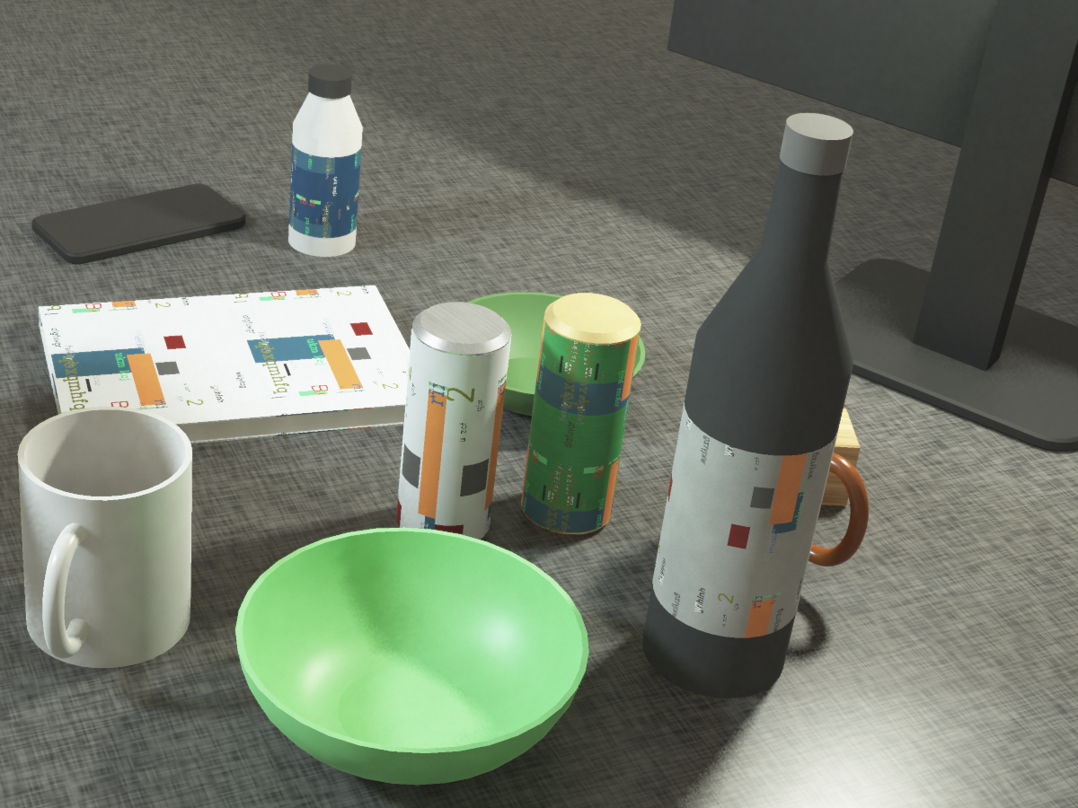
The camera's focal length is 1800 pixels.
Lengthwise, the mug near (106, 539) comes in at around 130 mm.
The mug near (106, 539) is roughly 80 mm across.
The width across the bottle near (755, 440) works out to 75 mm.
